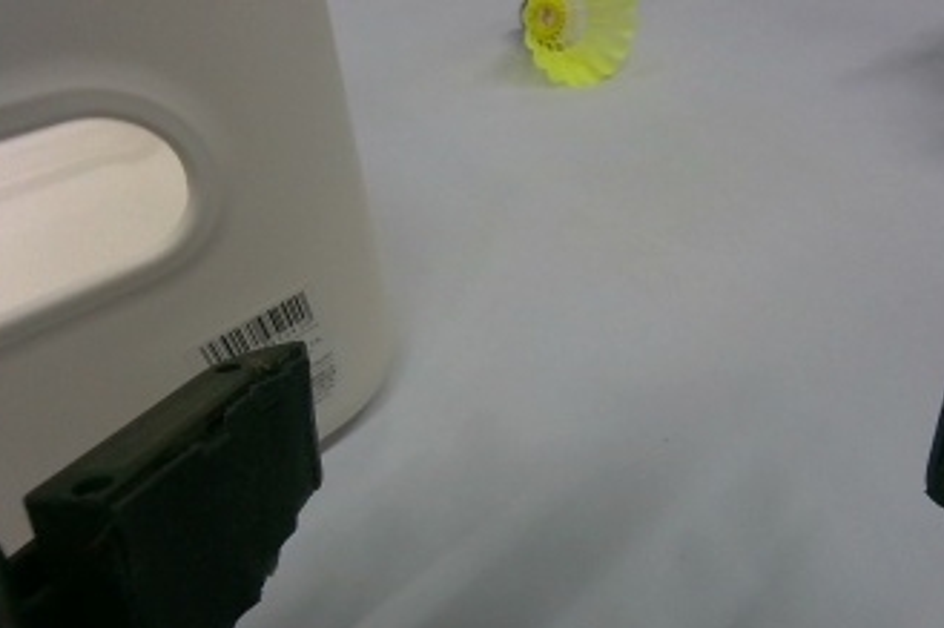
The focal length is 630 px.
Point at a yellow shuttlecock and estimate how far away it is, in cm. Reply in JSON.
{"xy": [575, 30], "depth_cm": 34.5}
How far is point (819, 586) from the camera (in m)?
0.166
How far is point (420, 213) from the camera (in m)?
0.266
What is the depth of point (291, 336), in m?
0.146
